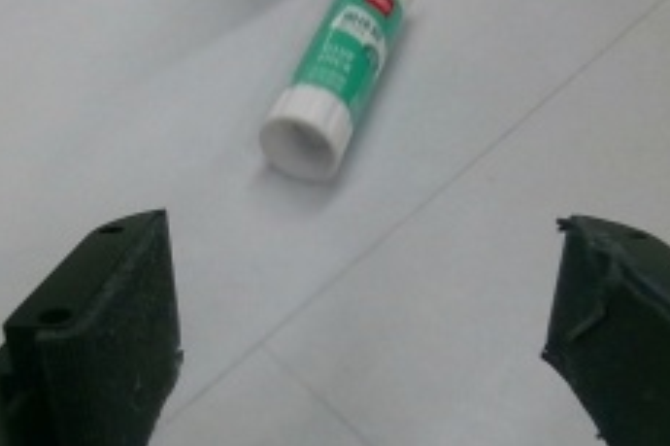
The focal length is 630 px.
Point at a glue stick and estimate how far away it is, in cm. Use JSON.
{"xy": [336, 51], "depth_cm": 19.1}
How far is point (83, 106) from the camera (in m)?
0.204
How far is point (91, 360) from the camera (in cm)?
7.5
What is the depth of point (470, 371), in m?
0.169
